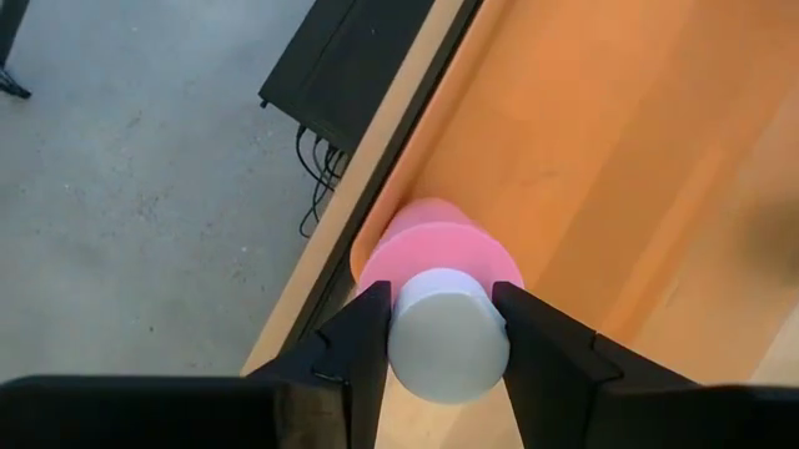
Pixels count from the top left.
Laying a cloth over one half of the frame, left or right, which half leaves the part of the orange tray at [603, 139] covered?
Right.

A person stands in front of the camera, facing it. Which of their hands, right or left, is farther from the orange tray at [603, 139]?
Right.

